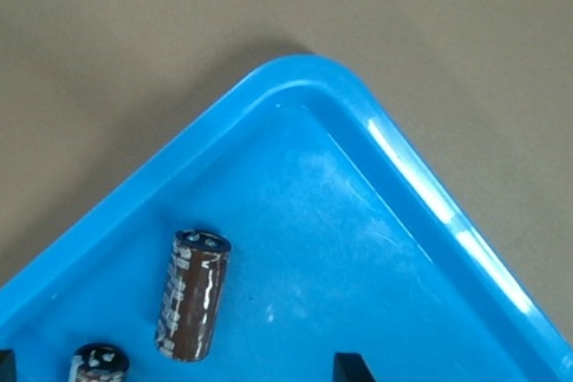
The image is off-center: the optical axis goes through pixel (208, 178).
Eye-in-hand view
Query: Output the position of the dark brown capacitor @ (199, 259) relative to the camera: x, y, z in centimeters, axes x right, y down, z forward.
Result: (-0.4, 3.8, 25.7)
